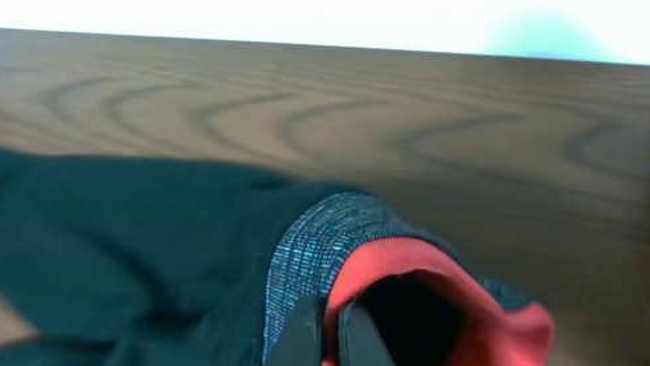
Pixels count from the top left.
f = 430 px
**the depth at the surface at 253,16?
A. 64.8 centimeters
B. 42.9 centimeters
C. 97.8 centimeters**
B

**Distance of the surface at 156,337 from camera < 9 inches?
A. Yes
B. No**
B

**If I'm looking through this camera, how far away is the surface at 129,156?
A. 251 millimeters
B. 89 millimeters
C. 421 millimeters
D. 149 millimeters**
C

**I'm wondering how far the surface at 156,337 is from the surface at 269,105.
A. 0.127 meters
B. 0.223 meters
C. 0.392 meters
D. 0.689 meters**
B

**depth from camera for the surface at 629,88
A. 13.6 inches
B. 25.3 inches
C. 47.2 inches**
A

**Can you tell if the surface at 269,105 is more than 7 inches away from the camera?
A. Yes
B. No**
A

